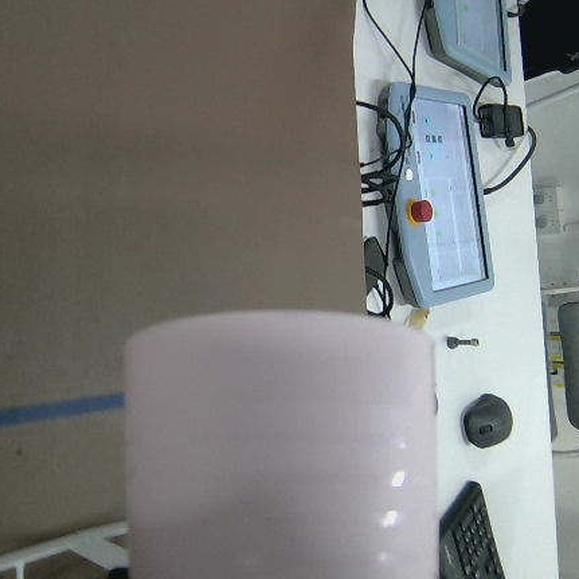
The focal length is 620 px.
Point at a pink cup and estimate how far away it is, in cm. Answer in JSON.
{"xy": [282, 450], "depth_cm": 10.9}
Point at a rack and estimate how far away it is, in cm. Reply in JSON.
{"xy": [45, 555], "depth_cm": 37.2}
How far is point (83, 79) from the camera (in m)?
0.382
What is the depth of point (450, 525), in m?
0.814
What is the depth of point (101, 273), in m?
0.398
